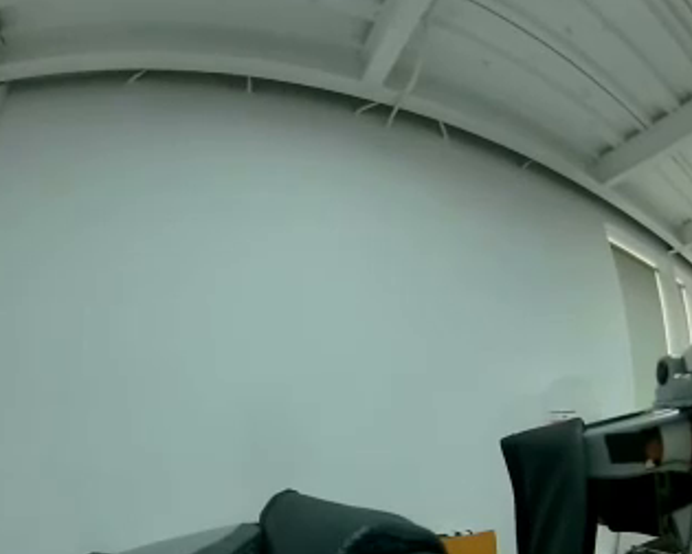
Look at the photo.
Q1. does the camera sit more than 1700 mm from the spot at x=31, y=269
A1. No.

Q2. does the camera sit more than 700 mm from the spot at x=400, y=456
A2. Yes.

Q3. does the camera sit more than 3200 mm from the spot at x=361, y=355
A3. No.

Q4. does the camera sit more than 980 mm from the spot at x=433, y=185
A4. Yes.

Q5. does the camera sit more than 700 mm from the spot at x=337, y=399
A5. Yes.

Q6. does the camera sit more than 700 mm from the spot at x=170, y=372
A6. Yes.

